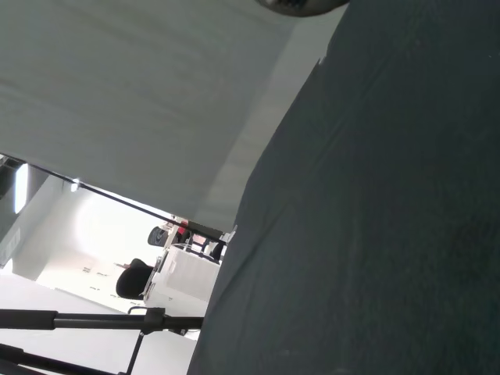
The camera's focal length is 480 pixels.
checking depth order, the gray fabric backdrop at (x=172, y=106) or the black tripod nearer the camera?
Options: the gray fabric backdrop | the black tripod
the black tripod
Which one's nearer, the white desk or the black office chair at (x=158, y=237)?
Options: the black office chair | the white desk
the white desk
